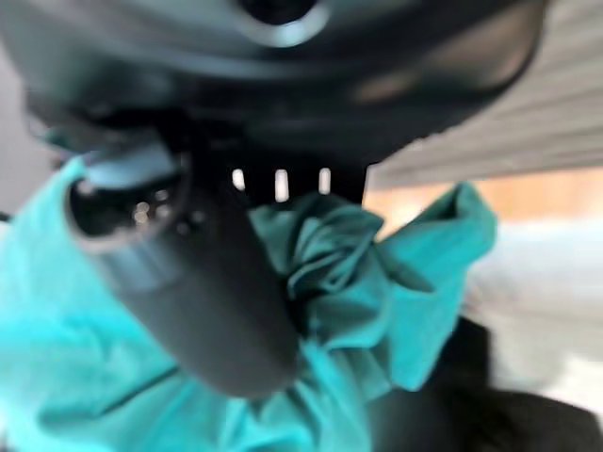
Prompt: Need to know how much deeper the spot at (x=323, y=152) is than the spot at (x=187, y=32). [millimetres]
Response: Roughly 29 mm

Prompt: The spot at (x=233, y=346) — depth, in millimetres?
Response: Roughly 67 mm

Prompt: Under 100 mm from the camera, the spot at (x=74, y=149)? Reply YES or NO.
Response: YES

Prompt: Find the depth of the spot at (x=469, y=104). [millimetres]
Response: Roughly 56 mm

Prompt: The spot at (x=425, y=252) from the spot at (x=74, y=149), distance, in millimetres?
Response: Roughly 98 mm

